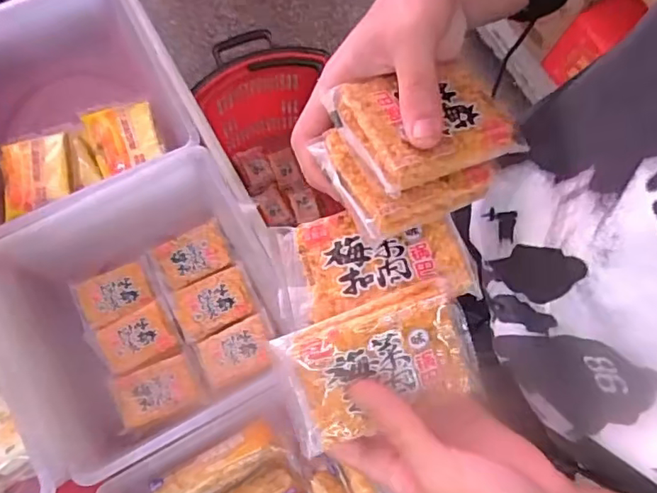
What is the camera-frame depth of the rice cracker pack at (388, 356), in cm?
30.6
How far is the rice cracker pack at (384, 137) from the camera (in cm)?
31.3
